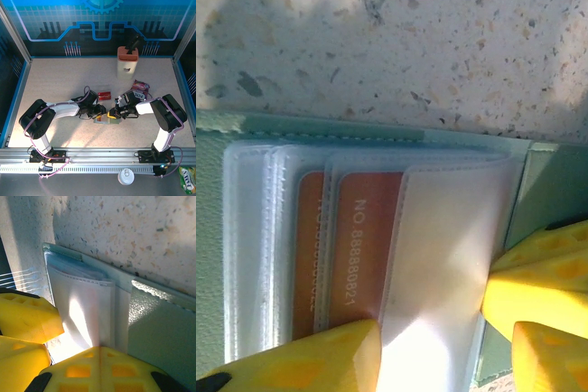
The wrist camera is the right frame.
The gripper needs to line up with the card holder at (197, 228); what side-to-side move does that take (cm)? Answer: The left/right displacement of the card holder at (197, 228) relative to the tool tip is 5.1 cm left.
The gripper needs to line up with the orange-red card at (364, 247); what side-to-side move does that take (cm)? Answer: The left/right displacement of the orange-red card at (364, 247) relative to the tool tip is 1.9 cm left.
